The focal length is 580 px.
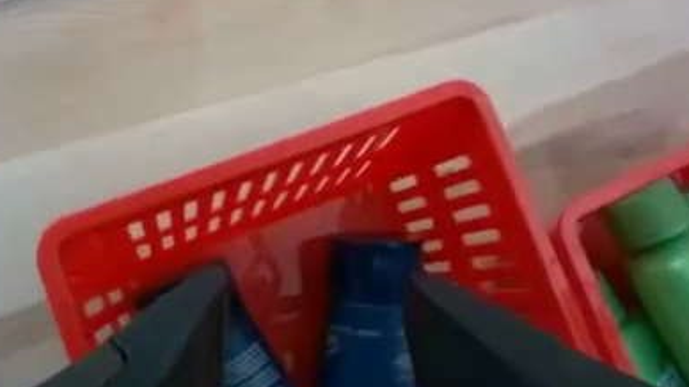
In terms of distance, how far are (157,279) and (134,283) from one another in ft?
0.033

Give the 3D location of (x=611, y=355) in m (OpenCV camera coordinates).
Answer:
(0.068, 0.042, 0.157)

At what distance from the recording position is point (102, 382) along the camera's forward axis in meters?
0.060

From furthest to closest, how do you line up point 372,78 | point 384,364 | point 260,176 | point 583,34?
point 583,34
point 372,78
point 384,364
point 260,176

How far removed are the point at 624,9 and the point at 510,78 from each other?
0.067 meters

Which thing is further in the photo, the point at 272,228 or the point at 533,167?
the point at 533,167

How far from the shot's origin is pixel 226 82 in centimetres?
19.6

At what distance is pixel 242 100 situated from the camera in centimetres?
19.7

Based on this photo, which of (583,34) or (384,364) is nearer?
(384,364)

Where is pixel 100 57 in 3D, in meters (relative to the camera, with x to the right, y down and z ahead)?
(-0.082, -0.045, 0.183)

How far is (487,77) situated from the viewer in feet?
0.763

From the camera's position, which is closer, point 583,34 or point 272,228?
point 272,228

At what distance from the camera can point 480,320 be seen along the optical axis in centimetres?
8.5

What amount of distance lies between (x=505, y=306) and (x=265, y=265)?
2.88 inches

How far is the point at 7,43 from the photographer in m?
0.173

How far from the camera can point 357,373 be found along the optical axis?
170 mm

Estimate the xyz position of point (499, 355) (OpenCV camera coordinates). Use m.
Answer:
(0.019, 0.020, 0.075)

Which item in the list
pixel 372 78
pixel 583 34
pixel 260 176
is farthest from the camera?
pixel 583 34

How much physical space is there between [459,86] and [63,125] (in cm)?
12.2

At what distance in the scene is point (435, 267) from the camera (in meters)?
0.191

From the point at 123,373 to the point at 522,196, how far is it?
120 mm

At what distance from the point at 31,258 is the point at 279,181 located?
0.082 metres

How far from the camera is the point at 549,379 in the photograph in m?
0.069
